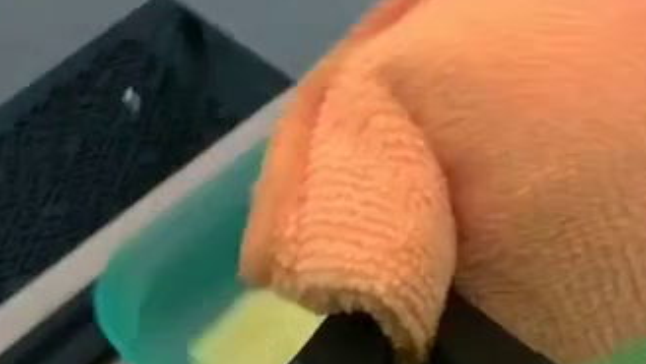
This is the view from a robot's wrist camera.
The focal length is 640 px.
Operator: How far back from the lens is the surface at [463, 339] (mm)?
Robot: 79mm
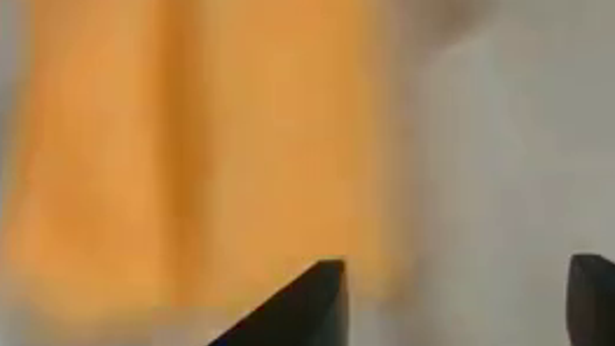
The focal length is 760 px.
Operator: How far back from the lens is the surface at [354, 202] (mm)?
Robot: 175mm
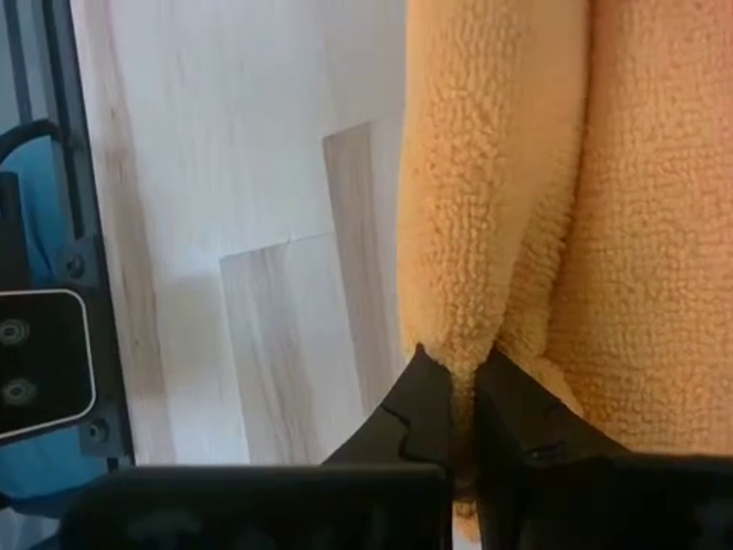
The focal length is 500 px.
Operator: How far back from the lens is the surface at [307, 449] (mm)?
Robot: 133mm
